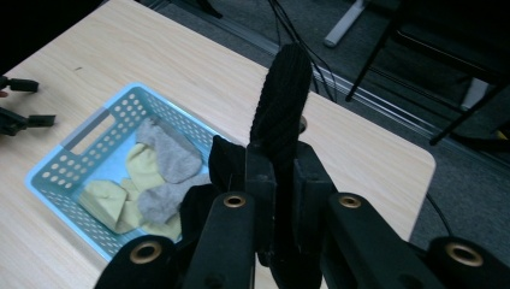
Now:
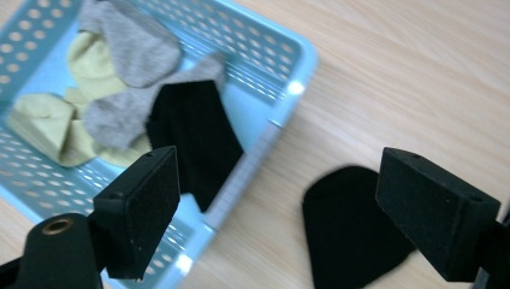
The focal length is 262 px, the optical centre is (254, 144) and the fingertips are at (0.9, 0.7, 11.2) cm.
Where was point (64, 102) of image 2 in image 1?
[120, 188]
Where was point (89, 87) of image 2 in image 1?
[138, 179]
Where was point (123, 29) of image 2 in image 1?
[166, 144]
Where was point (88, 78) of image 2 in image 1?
[138, 173]
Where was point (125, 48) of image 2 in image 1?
[167, 157]
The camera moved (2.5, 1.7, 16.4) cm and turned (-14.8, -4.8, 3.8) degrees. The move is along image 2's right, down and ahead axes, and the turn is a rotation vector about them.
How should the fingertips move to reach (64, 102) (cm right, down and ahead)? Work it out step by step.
Same point in image 1: (120, 188)
Lens distortion: small
With the camera's turn undone = (120, 188) rotated by (14.8, 4.8, -3.8) degrees = (149, 127)
Shift in x = 149 - 64 = 85 px
Pixels from centre = 149 - 254 = -105 px
Depth = (focal length · move right - pixels from centre · move ahead) / shift = (262 · 2.5 - (-105) · 16.4) / 85 = (655 - (-1722)) / 85 = 2377 / 85 = 28.0 cm
Right of the camera ≈ -20.5 cm
Down from the camera ≈ -4.5 cm
Offset = (right, down, depth) - fingertips = (-20.5, -4.5, 28.0) - (0.9, 0.7, 11.2) = (-21.4, -5.2, 16.8) cm
Would the fingertips close on that exact spot? no
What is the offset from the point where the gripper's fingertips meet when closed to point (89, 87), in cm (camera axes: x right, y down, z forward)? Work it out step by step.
Same point in image 1: (138, 179)
Lens distortion: small
With the camera's turn undone = (138, 179) rotated by (14.8, 4.8, -3.8) degrees = (164, 118)
Shift in x = 164 - 89 = 75 px
Pixels from centre = 164 - 254 = -90 px
Depth = (focal length · move right - pixels from centre · move ahead) / shift = (262 · 2.5 - (-90) · 16.4) / 75 = (655 - (-1476)) / 75 = 2131 / 75 = 28.4 cm
Right of the camera ≈ -18.0 cm
Down from the camera ≈ -6.2 cm
Offset = (right, down, depth) - fingertips = (-18.0, -6.2, 28.4) - (0.9, 0.7, 11.2) = (-18.9, -6.9, 17.2) cm
Would the fingertips close on that exact spot? no
